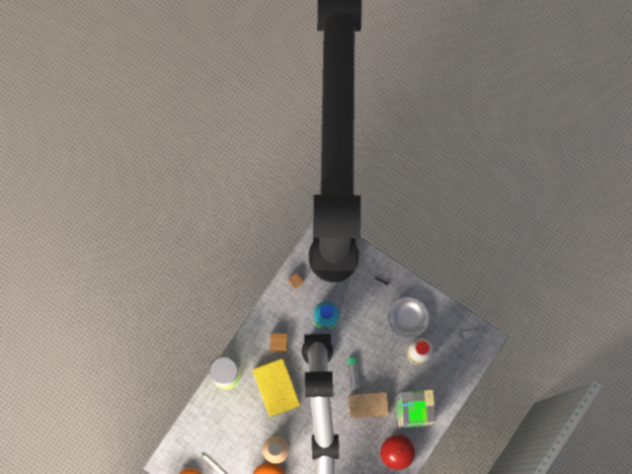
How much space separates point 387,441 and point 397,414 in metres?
0.076

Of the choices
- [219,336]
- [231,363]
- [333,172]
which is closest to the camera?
[333,172]

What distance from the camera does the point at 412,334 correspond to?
3.779 m

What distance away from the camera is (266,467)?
368.3 centimetres

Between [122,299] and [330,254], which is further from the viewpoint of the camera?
[122,299]

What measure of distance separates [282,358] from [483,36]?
149.3cm

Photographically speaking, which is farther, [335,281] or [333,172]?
[335,281]

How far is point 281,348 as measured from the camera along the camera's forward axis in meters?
3.747

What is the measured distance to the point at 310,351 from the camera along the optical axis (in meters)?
3.588

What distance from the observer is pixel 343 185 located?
11.023 ft

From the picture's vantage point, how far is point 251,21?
4838mm

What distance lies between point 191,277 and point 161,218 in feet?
0.623

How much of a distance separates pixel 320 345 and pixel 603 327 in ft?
4.502

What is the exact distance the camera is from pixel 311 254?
12.407 feet

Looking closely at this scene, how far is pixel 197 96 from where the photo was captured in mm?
4805

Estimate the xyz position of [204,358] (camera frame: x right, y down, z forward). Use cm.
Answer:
(-31.2, 34.2, 469.4)

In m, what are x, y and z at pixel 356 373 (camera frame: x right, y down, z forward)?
(0.092, 0.307, 3.759)
